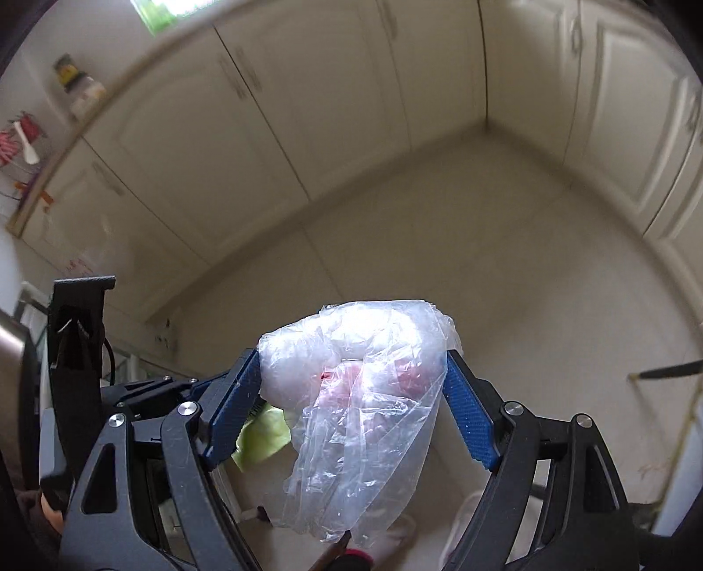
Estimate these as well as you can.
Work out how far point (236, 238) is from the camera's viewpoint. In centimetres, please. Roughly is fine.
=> 82 cm
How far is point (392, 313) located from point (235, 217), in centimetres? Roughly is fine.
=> 76 cm
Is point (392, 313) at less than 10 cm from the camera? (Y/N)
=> N
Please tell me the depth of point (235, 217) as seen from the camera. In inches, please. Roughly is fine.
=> 30 in
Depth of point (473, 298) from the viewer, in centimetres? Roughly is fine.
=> 60 cm
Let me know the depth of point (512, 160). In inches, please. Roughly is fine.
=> 31 in
